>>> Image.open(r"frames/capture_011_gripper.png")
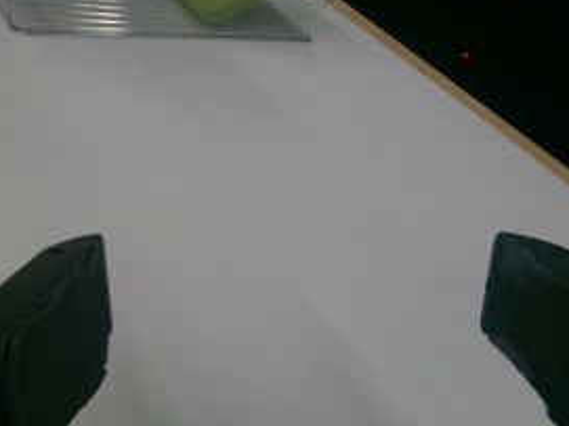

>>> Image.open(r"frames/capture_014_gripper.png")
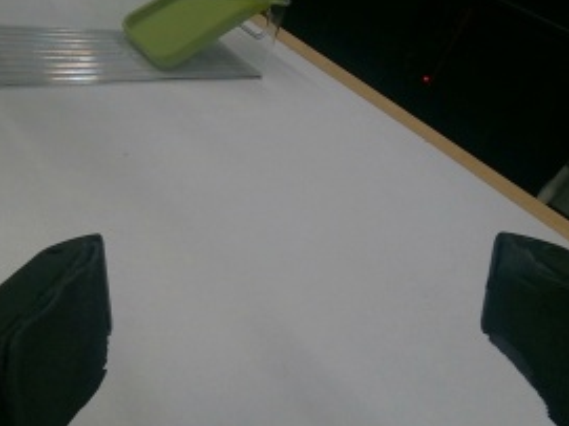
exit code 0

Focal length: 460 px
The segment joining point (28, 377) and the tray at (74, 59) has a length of 32.6cm.
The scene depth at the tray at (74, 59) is 33.1cm.
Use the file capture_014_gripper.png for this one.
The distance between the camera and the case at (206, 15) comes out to 37.4cm.
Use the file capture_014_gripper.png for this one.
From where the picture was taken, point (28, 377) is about 6.1cm away.
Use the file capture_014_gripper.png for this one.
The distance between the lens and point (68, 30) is 30.9cm.
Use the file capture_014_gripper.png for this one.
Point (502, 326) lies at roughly 9.3cm from the camera.
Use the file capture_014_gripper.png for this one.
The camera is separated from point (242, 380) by 18.7cm.
